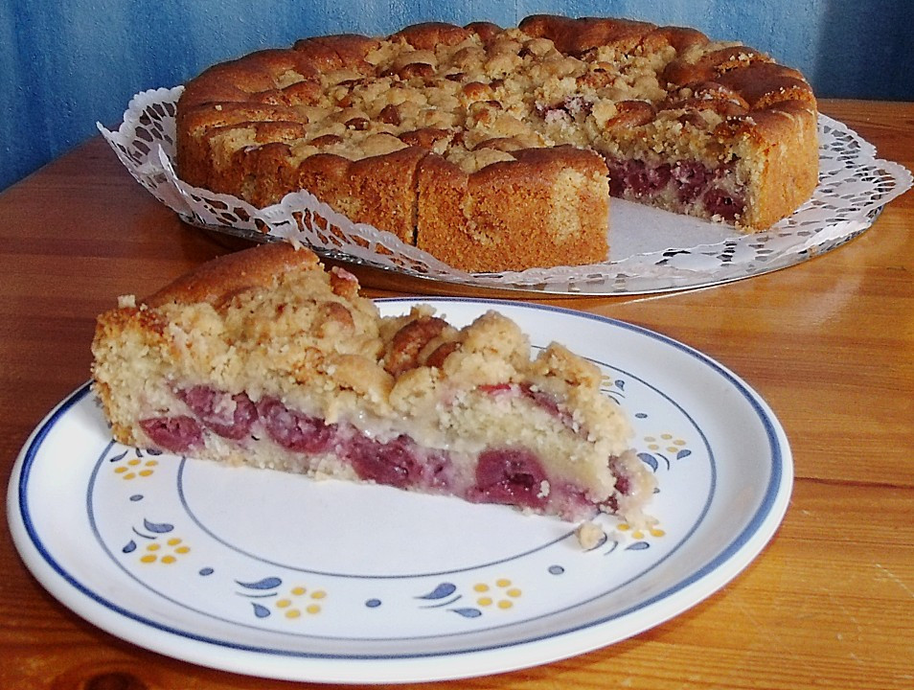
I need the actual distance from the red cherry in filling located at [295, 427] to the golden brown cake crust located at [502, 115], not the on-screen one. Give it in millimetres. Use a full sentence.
The red cherry in filling located at [295, 427] and the golden brown cake crust located at [502, 115] are 238 millimetres apart.

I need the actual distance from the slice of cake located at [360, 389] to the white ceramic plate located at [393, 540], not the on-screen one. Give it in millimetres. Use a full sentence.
The slice of cake located at [360, 389] and the white ceramic plate located at [393, 540] are 46 millimetres apart.

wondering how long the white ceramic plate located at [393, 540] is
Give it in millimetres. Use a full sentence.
At its longest, the white ceramic plate located at [393, 540] measures roughly 179 millimetres.

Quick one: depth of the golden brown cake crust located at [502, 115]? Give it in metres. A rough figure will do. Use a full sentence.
Seen from the camera, the golden brown cake crust located at [502, 115] lies at a depth of 0.64 metres.

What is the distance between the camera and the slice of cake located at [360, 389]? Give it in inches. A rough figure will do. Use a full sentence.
Looking through the camera, the slice of cake located at [360, 389] is about 17 inches away.

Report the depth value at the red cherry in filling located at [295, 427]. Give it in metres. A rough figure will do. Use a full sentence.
From the lens, the red cherry in filling located at [295, 427] is about 0.44 metres away.

